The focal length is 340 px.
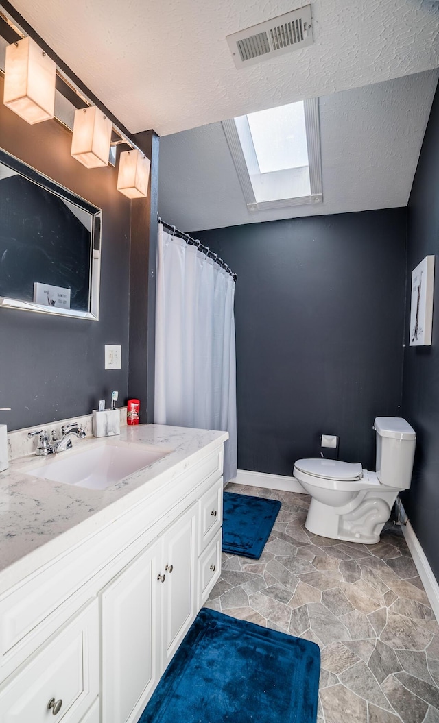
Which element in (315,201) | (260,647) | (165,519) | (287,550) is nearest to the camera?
(165,519)

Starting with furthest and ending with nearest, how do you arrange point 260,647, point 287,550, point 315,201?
point 315,201 → point 287,550 → point 260,647

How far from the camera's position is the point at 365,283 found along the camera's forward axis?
8.63 feet

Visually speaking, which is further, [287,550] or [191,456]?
[287,550]

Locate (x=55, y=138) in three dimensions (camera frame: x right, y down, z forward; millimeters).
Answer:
(-632, -858, 1317)

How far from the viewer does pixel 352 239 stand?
8.75ft

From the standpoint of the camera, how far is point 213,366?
8.38 ft

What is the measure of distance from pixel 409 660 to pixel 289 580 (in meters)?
0.58

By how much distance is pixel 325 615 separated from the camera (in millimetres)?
1513

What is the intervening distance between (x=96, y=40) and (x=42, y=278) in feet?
2.84

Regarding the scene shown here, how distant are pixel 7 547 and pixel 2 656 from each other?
17 centimetres

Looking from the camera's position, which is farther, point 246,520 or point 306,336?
point 306,336

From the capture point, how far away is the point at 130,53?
127cm

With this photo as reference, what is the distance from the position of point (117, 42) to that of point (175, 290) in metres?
1.07

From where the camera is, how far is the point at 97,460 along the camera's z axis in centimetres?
136

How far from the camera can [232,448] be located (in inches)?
110

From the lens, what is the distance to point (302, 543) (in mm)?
2094

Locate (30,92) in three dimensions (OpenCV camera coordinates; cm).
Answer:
(-56, -80, 101)

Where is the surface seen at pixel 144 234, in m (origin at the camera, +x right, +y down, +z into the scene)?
(-0.39, -0.65, 1.75)

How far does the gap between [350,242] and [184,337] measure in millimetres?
1571

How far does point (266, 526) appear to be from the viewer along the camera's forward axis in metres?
2.25

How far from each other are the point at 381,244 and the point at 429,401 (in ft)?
4.51
